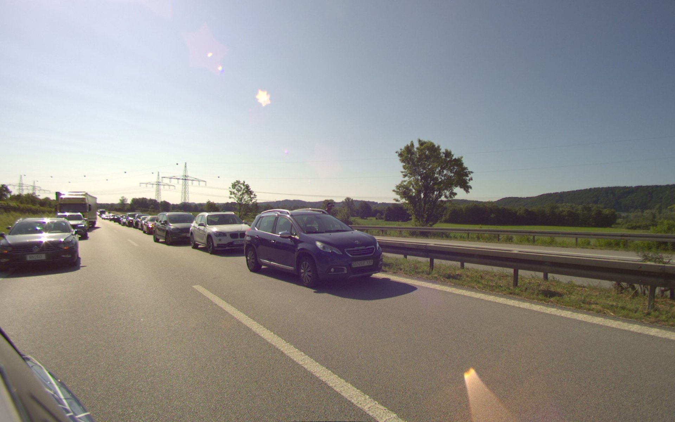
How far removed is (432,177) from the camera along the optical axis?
30.9m

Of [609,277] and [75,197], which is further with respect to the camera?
[75,197]

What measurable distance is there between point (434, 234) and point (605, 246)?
11747mm

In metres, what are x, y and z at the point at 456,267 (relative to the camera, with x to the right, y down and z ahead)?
(3.28, 1.49, 9.30)

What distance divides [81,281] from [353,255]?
6369 mm

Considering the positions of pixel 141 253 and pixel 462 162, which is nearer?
pixel 141 253

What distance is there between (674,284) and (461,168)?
91.2ft

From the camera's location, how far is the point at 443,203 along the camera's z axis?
30687 millimetres

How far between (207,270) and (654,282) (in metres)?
9.02

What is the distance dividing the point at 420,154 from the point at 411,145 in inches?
63.1

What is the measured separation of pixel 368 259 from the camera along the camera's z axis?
6.78m

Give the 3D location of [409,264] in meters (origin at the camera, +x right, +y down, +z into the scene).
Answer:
(2.11, 1.45, 9.60)

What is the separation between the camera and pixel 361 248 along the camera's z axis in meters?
6.75

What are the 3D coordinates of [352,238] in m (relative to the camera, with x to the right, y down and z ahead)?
(0.39, 0.55, 6.97)

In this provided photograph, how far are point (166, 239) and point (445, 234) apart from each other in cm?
1988

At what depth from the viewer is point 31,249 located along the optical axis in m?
9.49

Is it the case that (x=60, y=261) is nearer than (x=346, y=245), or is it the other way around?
(x=346, y=245)

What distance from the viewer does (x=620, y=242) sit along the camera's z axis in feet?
59.5

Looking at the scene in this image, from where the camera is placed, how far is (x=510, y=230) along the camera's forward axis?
1984cm

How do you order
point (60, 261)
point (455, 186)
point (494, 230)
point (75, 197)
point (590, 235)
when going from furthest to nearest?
point (75, 197), point (455, 186), point (494, 230), point (590, 235), point (60, 261)

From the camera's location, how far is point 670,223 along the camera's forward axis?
54.9 feet

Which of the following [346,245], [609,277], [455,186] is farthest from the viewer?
[455,186]

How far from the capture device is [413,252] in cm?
813
